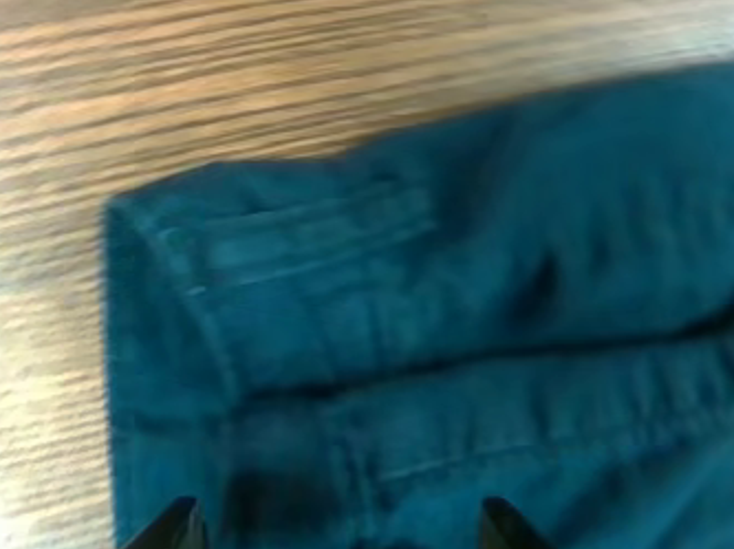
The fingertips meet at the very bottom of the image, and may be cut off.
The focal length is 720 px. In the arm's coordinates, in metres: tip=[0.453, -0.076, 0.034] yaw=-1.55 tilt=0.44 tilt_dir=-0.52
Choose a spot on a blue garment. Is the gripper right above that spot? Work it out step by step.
Blue garment: at (646, 303)
Going straight down, the gripper lands at: (313, 483)
Error right in the image ≈ 0.071 m
Error up in the image ≈ 0.026 m
Image right, in the arm's axes = (cos(yaw), sin(yaw)) = (cos(-1.55), sin(-1.55)) = (0.021, -1.000)
Image up, in the arm's axes = (-sin(yaw), cos(yaw)) = (1.000, 0.021)
Move = error right * image right + error up * image up = 0.071 * (0.021, -1.000) + 0.026 * (1.000, 0.021) = (0.027, -0.070) m
Goal = tip + move = (0.453, -0.076) + (0.027, -0.070) = (0.480, -0.146) m
Distance to move = sqrt(0.027^2 + (-0.070)^2) = 0.075 m
Lined up (within 0.02 m)? 0.075 >= 0.02, so no
